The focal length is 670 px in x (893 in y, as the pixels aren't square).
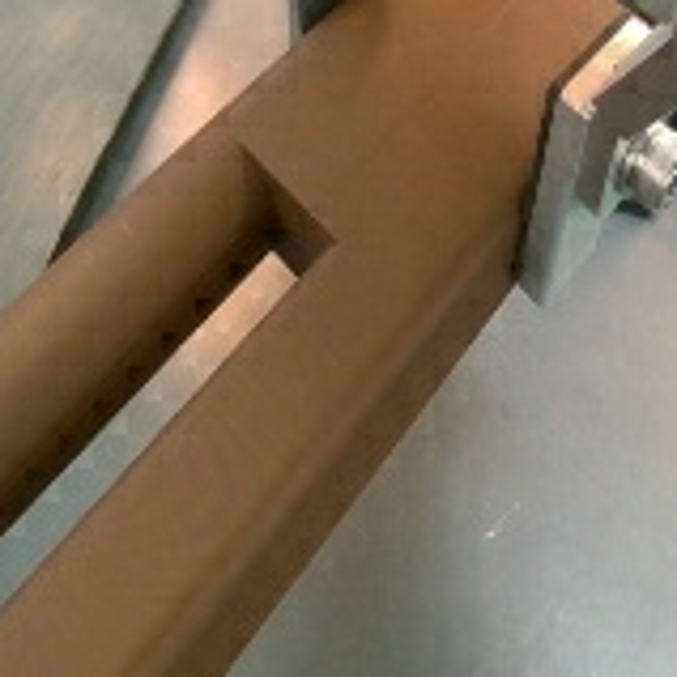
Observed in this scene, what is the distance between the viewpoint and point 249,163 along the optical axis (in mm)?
139

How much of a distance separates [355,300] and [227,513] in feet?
0.117

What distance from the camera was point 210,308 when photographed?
147mm

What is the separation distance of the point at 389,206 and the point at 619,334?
15.5cm

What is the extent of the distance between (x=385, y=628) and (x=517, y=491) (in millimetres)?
56

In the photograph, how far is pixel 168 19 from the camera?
12.15 inches

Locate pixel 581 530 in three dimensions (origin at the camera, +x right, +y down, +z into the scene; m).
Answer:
(0.080, 0.047, 0.218)

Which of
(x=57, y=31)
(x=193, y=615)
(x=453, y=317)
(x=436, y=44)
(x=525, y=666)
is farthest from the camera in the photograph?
(x=57, y=31)

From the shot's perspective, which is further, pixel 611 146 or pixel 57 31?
pixel 57 31

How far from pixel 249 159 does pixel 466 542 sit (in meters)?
0.125

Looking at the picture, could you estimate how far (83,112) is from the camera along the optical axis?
272 millimetres

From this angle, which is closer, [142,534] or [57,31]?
[142,534]

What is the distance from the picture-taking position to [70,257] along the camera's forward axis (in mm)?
130

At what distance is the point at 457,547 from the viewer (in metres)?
0.217

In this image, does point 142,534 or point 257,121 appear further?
point 257,121

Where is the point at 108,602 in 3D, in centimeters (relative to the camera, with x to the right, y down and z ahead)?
(-3.4, 2.9, 10.4)

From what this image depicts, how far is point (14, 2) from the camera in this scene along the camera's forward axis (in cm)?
26.0

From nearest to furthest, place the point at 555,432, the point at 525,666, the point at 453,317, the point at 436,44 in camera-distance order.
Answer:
the point at 453,317
the point at 436,44
the point at 525,666
the point at 555,432

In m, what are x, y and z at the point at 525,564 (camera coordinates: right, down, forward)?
(0.060, 0.054, 0.214)

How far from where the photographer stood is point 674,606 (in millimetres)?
207

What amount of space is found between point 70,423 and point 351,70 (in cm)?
7.9

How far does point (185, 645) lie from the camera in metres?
0.103
